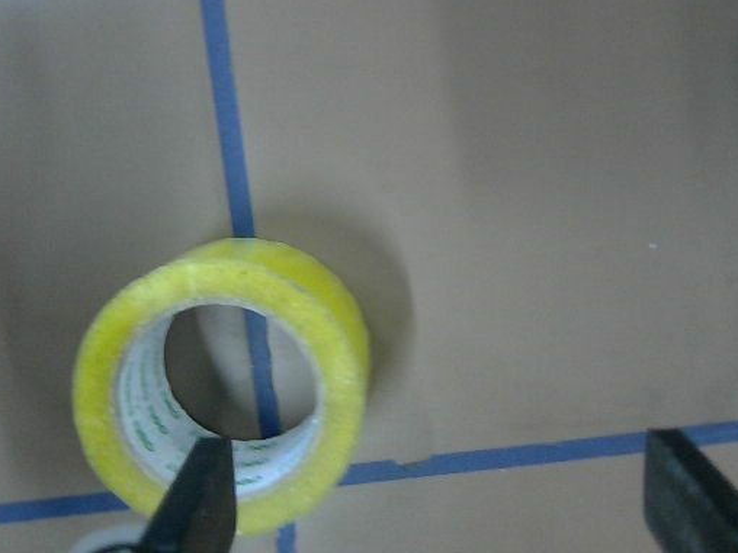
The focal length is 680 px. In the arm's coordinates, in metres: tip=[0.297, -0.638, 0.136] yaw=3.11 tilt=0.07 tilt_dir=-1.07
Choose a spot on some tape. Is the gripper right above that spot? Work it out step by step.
Tape: at (138, 436)
Where the gripper would land: (425, 319)
Offset right in the image ≈ -0.116 m
Offset up in the image ≈ -0.038 m
Image right, in the arm's axes = (cos(yaw), sin(yaw)) = (cos(3.11), sin(3.11)) = (-1.000, 0.032)
Image up, in the arm's axes = (-sin(yaw), cos(yaw)) = (-0.032, -1.000)
Move = offset right × image right + offset up × image up = -0.116 × (-1.000, 0.032) + (-0.038) × (-0.032, -1.000) = (0.117, 0.034) m
Goal = tip + move = (0.297, -0.638) + (0.117, 0.034) = (0.414, -0.604) m
Distance to move = √(0.117² + 0.034²) = 0.122 m
Lined up (within 0.02 m)? 0.122 ≥ 0.02, so no
